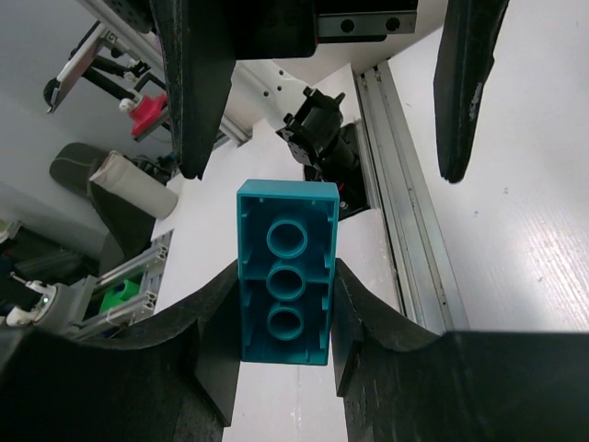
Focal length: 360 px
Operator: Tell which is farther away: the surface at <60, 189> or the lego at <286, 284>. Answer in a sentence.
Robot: Between the surface at <60, 189> and the lego at <286, 284>, the more distant from the lens is the surface at <60, 189>.
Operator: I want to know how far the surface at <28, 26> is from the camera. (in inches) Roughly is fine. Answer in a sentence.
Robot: The surface at <28, 26> has a depth from the camera of 80 inches.
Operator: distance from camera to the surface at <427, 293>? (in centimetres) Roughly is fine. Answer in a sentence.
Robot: The camera sees the surface at <427, 293> at a depth of 41 centimetres.
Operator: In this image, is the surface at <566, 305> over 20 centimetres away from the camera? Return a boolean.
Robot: True
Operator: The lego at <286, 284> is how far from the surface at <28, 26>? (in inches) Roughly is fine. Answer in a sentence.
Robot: Measured in 3D, the distance from the surface at <28, 26> to the lego at <286, 284> is 106 inches.
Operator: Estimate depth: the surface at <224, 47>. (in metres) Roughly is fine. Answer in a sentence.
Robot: From the lens, the surface at <224, 47> is about 0.15 metres away.
